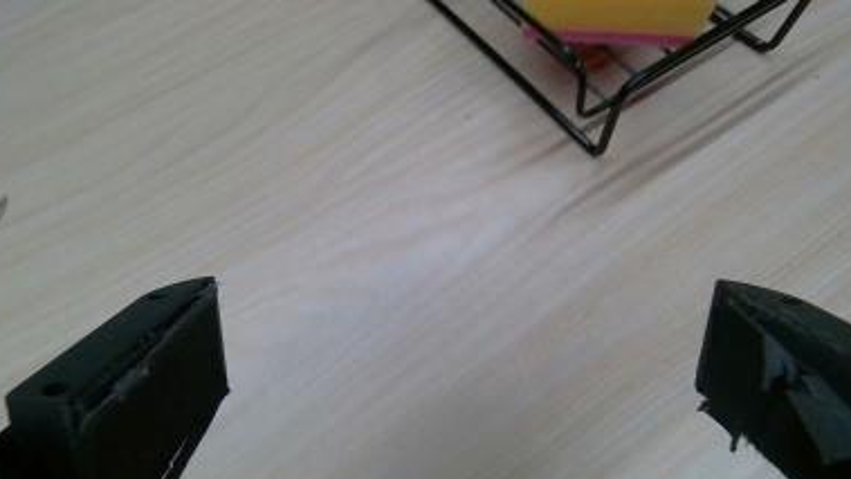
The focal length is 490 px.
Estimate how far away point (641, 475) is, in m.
0.160
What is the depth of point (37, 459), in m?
0.055
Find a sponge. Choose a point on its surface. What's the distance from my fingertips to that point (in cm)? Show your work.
Where the fingertips would meet: pixel (459, 297), depth ≈ 11.2 cm
Sponge: pixel (661, 23), depth ≈ 18.9 cm
Forward = object depth − fingertip depth = 18.9 − 11.2 = 7.7 cm
Right of the fingertips ≈ 8.7 cm
Down from the fingertips ≈ -10.3 cm
Total distance = √(forward² + right² + down²) = √(7.7² + 8.7² + (-10.3)²) = 15.5 cm
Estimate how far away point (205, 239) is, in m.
0.217
